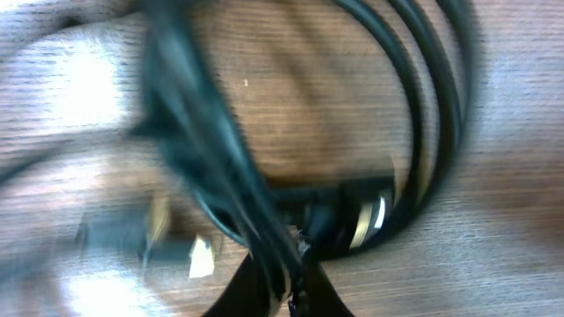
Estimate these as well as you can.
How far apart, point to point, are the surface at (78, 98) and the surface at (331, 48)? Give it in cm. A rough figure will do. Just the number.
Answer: 10
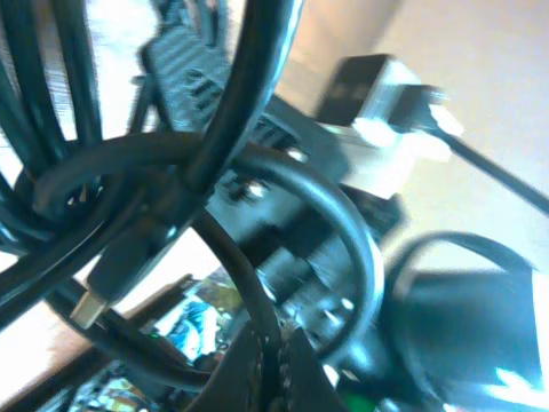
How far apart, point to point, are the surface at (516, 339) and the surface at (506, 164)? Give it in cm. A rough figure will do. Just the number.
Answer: 70
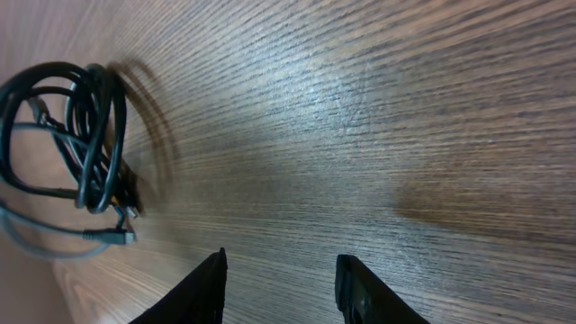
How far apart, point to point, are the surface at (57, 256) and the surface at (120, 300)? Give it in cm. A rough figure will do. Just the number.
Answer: 36
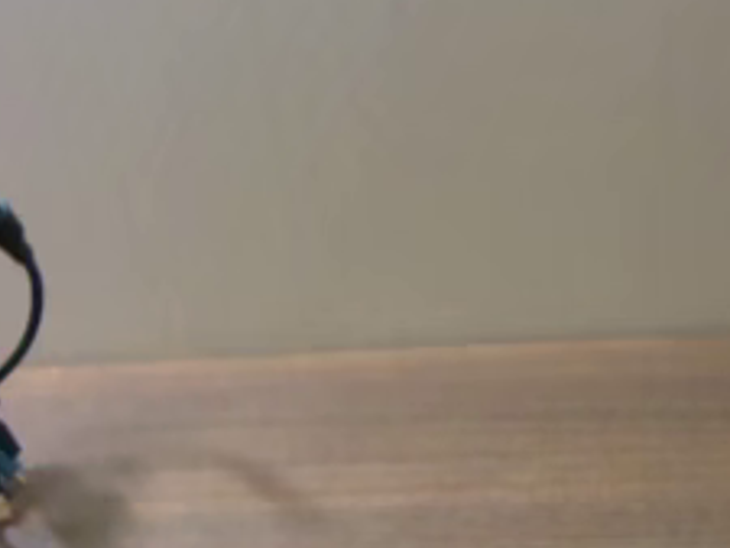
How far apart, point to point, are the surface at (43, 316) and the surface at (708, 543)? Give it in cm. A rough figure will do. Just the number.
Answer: 46
